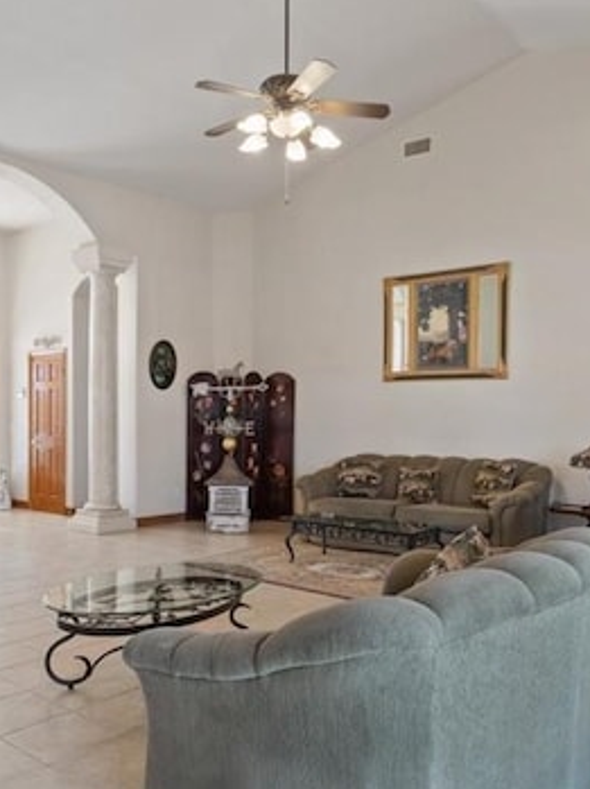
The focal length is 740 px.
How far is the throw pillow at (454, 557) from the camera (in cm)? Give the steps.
Endpoints: (416, 580), (488, 538)
True size ≈ 30.7 cm
Size in the image = √((488 - 416)² + (580 - 538)²) = 83 px
Distance from the camera = focal length · true size / size in the image = 740 · 30.7 / 83 = 273.7 cm
